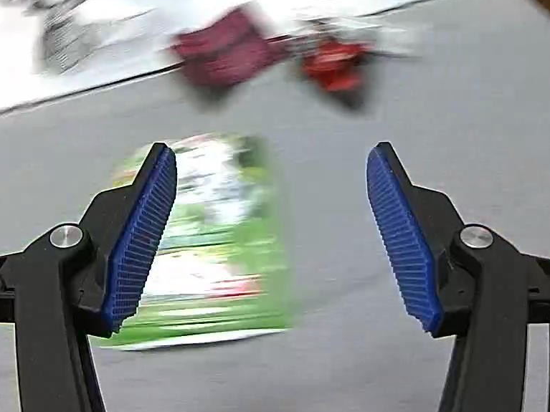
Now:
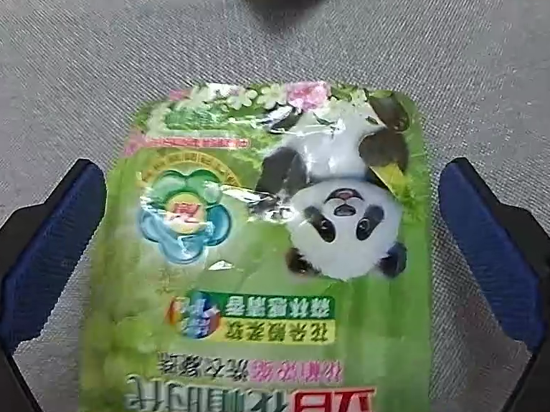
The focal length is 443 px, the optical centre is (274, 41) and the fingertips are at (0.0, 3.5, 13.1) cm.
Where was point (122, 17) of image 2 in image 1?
[118, 117]
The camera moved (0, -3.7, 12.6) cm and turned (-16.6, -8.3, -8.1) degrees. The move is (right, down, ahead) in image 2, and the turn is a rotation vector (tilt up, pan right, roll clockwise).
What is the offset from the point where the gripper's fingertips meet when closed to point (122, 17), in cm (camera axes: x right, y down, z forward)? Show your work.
Match in image 1: (118, 117)
Lens distortion: too large to triangulate
Depth ≈ 16.8 cm
Right of the camera ≈ -6.0 cm
Down from the camera ≈ -0.9 cm
Offset = (right, down, depth) - fingertips = (-6.0, -0.9, 16.8) - (0.0, 3.5, 13.1) = (-6.0, -4.4, 3.7) cm
Would closing now pinch that exact spot? no
